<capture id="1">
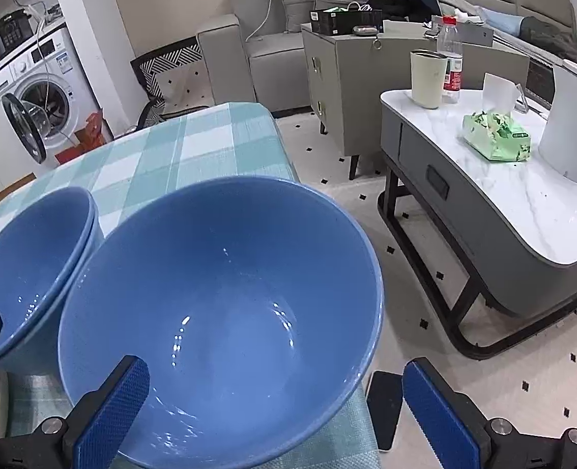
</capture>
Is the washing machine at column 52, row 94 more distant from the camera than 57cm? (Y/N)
Y.
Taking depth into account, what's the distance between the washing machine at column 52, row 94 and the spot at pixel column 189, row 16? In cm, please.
Approximately 96.1cm.
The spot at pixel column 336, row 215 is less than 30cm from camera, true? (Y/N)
Y.
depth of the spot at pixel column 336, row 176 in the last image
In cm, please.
It's about 107.4cm away.
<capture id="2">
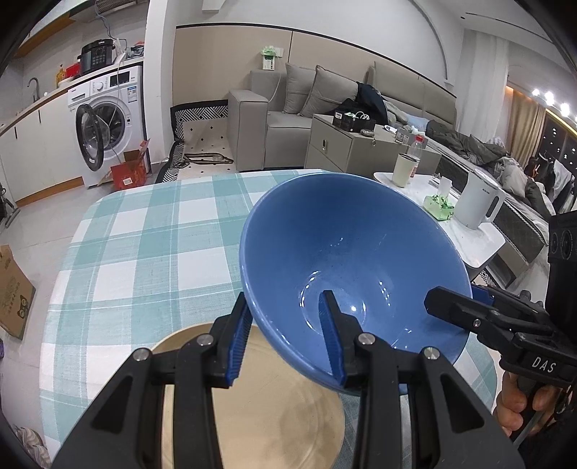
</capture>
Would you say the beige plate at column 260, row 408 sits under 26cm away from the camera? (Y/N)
Y.
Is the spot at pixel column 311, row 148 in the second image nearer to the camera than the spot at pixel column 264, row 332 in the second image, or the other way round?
That would be the spot at pixel column 264, row 332 in the second image.
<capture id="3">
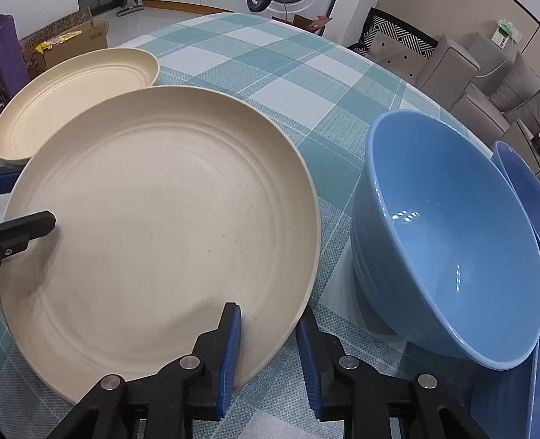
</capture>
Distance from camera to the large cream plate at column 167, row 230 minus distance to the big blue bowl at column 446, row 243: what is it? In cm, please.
That's about -3.2cm.
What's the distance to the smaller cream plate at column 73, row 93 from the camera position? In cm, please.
Estimated at 21.4cm.
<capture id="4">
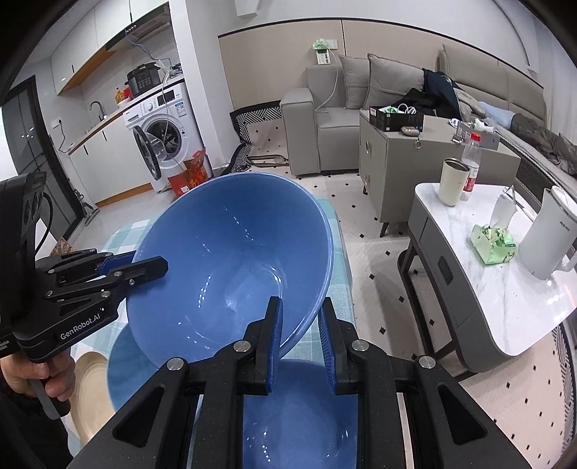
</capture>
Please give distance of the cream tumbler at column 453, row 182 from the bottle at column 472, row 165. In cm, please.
Around 10.8cm, point to point.
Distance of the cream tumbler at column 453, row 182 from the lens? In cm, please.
The cream tumbler at column 453, row 182 sits about 49.0cm away.
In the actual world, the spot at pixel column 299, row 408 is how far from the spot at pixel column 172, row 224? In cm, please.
Around 22.6cm, point to point.
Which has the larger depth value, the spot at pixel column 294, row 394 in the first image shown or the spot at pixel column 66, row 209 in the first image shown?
The spot at pixel column 66, row 209 in the first image shown is more distant.
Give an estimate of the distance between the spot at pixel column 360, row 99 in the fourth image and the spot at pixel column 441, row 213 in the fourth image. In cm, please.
It's about 127.8cm.
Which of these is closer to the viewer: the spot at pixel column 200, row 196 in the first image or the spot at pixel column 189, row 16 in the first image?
Looks like the spot at pixel column 200, row 196 in the first image.
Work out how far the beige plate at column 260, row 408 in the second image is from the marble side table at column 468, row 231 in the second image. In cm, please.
Roughly 93.7cm.
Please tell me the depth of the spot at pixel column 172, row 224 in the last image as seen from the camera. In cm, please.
Depth: 18.2cm.
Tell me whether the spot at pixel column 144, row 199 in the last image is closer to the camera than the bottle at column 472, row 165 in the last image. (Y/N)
N.
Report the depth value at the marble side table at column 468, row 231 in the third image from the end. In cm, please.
67.1cm or so.
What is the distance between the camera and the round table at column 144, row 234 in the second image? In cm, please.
34.0cm or so.
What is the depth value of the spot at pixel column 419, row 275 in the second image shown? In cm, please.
I'd estimate 16.7cm.
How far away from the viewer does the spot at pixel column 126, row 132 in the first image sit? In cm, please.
Estimated at 155.2cm.
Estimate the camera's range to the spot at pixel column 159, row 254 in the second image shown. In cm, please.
Looks like 31.5cm.
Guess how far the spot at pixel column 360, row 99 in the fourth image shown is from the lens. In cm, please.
Looks like 131.6cm.
